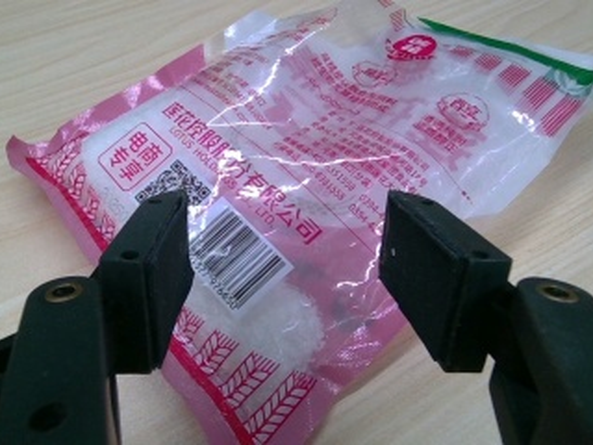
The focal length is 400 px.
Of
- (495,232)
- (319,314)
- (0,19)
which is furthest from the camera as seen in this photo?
(0,19)

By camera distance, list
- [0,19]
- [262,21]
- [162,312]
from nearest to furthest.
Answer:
[162,312] < [262,21] < [0,19]

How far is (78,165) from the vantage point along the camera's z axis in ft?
0.502

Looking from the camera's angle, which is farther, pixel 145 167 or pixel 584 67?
pixel 584 67

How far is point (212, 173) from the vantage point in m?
0.141

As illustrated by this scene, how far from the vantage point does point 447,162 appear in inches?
5.97

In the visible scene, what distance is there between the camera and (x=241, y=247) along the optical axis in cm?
13.0

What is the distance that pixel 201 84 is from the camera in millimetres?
167

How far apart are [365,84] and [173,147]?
8.8cm

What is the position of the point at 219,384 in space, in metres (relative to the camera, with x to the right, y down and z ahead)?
(-0.023, 0.049, 0.119)

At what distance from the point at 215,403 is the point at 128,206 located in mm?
74

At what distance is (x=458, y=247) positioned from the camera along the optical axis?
0.260 ft

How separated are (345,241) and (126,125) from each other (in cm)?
10.0

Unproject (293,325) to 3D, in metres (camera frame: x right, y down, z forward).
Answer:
(-0.001, 0.032, 0.125)

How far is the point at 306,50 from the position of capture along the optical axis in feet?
0.600

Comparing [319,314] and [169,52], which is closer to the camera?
[319,314]

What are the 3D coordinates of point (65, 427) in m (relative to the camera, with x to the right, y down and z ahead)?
(-0.027, 0.024, 0.045)

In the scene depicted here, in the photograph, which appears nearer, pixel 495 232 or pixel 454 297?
pixel 454 297

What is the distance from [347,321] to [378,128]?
7.4 centimetres

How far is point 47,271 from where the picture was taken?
5.69 inches

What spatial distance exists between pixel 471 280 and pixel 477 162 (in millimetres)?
91

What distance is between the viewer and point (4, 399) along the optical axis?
0.155ft

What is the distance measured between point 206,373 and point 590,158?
0.194 m
